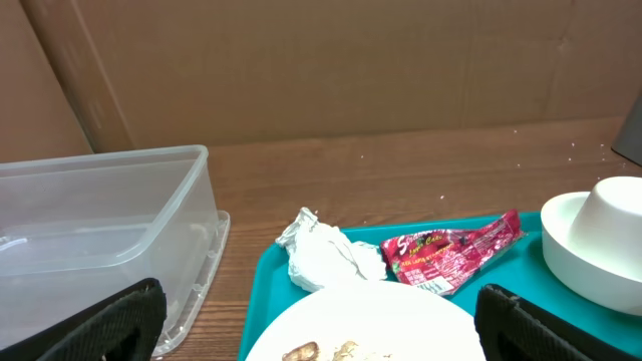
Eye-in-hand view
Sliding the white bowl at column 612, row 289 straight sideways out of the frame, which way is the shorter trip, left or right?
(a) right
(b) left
a
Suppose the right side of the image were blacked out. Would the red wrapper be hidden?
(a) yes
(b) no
a
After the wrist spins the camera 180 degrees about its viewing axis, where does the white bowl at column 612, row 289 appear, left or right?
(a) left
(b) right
a
